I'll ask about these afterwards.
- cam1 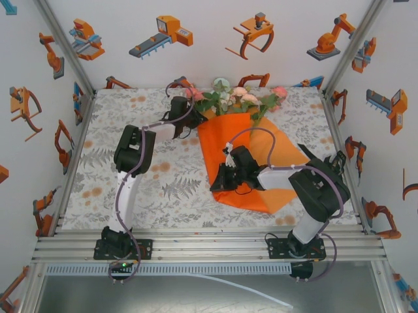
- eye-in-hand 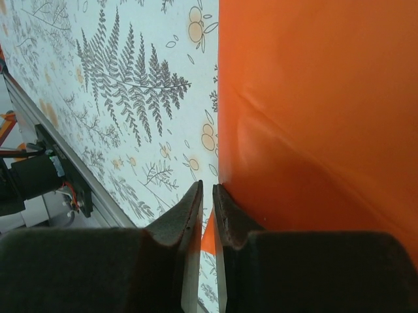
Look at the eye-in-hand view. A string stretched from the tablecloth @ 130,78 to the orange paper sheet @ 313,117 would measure 6 in.
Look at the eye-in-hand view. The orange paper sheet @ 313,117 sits 4 in from the camera.
